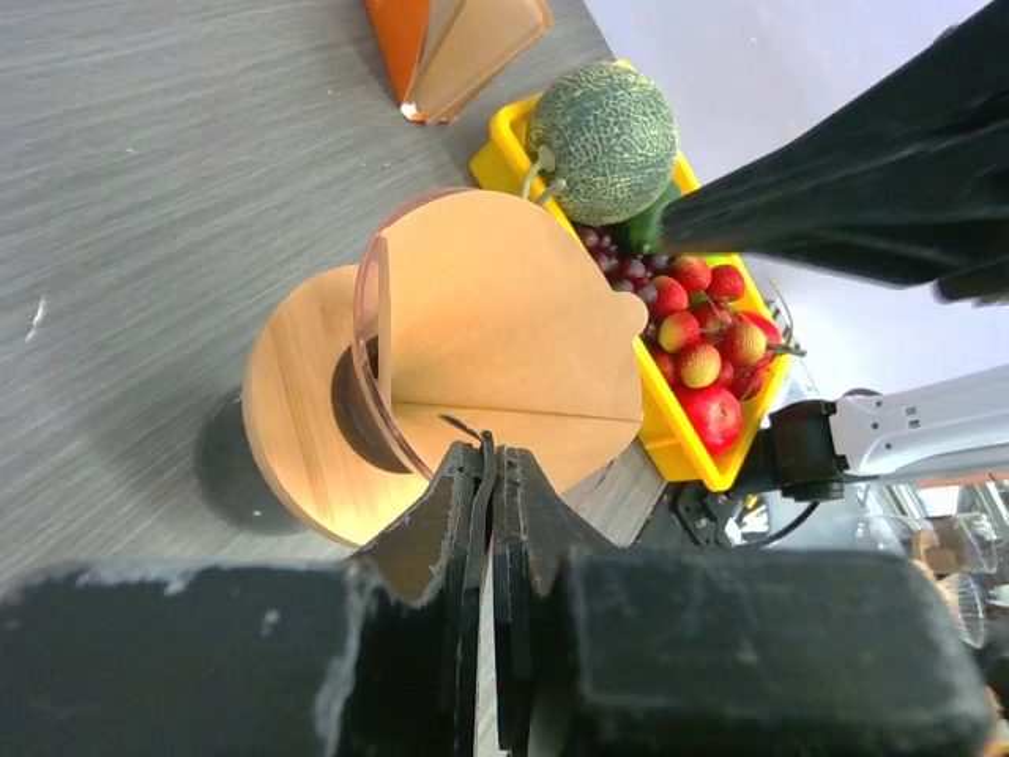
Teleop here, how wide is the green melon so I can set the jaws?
Around 4.0 in across.
